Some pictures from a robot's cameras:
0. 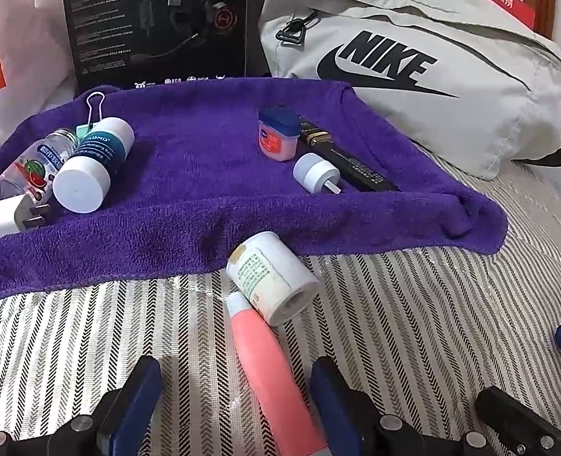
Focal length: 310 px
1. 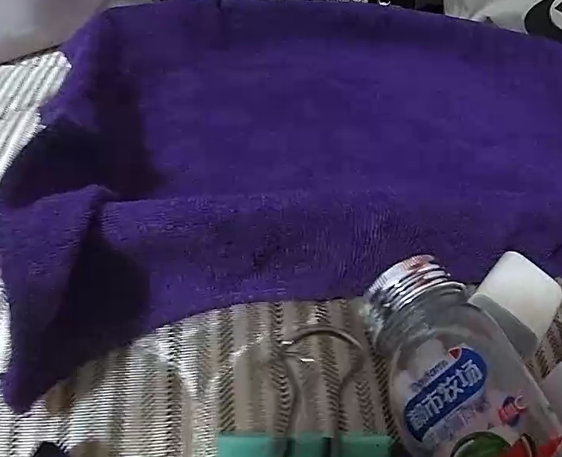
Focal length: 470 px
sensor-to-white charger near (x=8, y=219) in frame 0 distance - 5 in.
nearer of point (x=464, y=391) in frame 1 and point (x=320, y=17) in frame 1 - Point (x=464, y=391) in frame 1.
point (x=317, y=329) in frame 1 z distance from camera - 6 in.
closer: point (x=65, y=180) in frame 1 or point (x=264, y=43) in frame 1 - Point (x=65, y=180) in frame 1.
